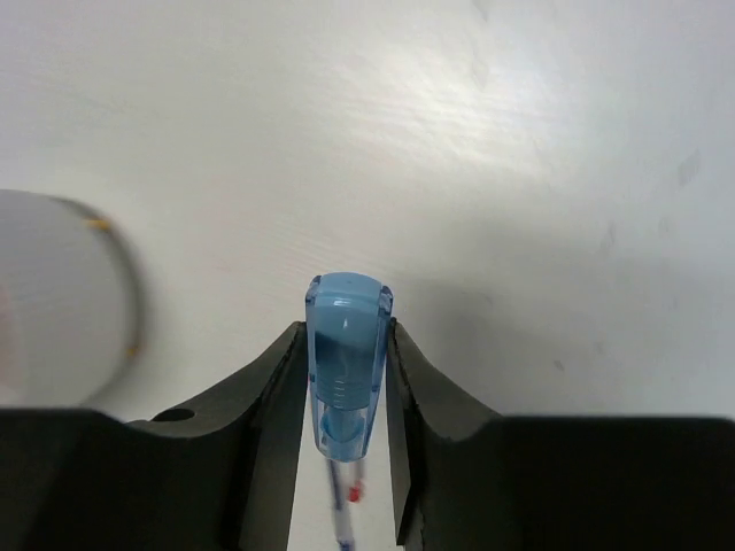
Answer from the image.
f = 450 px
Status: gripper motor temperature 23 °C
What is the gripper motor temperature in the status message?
The gripper motor temperature is 23 °C.
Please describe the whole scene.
Two black gripper fingers hold a translucent blue plastic object above a pale, shiny surface. A blurry, rounded white object is at the left edge, and something thin and blue with a bit of red beside it lies below the held object.
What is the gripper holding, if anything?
A translucent blue plastic object
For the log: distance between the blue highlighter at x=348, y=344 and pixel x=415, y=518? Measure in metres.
0.077 meters
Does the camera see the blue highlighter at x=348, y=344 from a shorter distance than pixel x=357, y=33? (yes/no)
Yes
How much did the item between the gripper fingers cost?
Can't tell from the photo
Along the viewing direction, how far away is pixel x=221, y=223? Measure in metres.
0.275 meters
